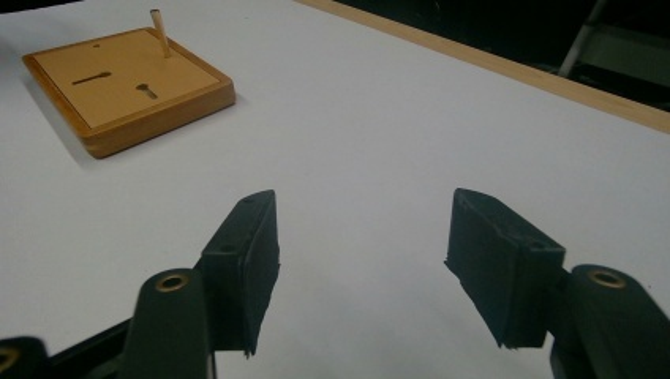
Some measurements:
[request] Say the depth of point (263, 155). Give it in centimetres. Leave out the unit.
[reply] 25.6
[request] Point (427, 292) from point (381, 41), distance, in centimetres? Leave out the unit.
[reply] 33.1
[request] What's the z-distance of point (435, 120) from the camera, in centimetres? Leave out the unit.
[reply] 30.2
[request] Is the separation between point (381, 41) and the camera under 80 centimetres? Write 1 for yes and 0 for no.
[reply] 1
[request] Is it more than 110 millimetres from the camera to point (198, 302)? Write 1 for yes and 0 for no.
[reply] 0
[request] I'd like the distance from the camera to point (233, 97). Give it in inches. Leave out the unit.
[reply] 11.7
